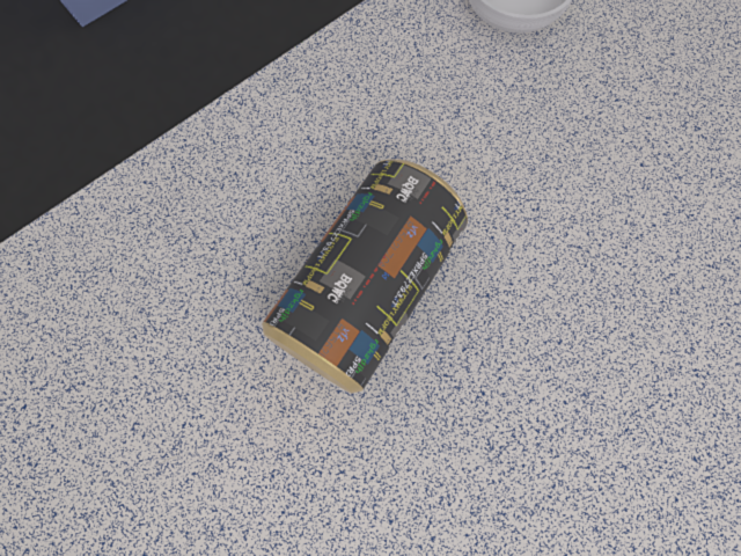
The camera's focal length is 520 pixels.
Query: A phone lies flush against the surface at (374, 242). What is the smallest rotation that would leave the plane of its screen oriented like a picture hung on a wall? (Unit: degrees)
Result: about 88°
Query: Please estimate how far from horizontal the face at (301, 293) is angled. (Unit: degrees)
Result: about 35°
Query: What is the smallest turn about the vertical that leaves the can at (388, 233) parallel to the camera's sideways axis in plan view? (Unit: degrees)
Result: about 57°
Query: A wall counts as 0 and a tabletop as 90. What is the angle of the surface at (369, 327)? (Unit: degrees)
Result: about 52°
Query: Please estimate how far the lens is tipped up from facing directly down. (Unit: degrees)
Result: about 17°
